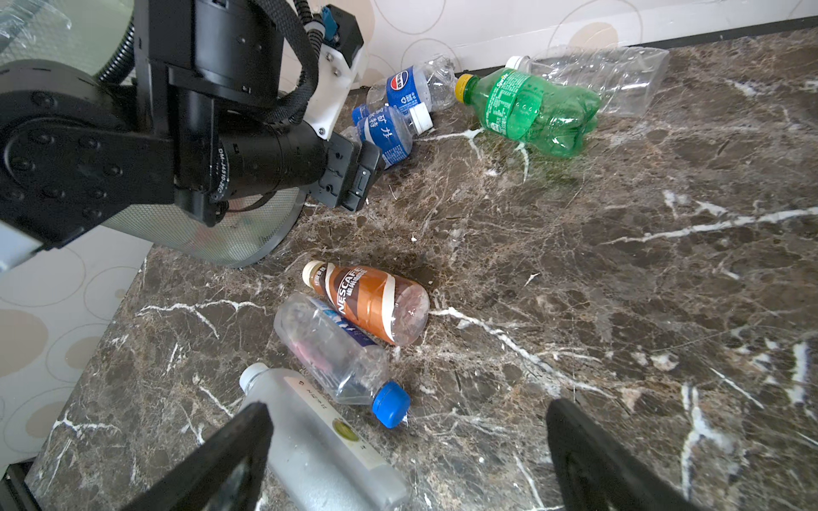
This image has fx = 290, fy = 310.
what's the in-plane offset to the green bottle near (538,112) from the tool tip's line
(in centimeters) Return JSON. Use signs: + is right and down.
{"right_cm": 13.1, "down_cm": -7.6}
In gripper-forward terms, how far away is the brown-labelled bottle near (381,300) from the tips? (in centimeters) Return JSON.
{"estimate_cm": 14.7}
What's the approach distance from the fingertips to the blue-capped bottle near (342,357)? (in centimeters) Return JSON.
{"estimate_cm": 13.0}
